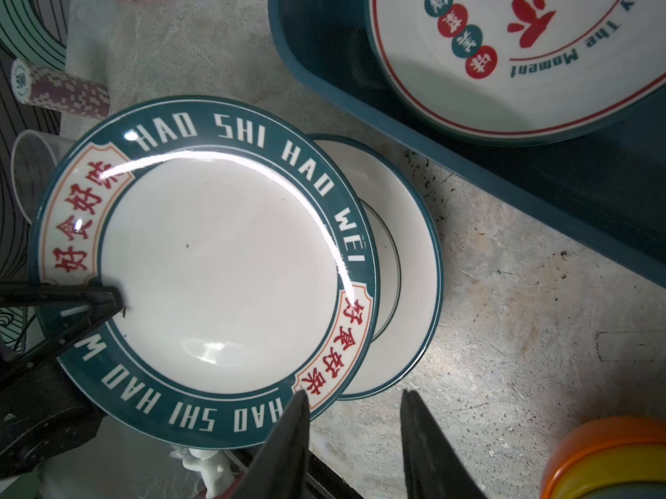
* **fingertip offset to the white plate @ (405,234):** 4.0 centimeters right, 0.2 centimeters up, 12.5 centimeters forward
* **the top plate @ (507,70) L/R of the jaws:** right
* **gripper approach distance the top plate @ (507,70):** 13.4 centimeters
* **the top plate @ (507,70) up/down from approach axis (gripper frame):** 10.0 centimeters up
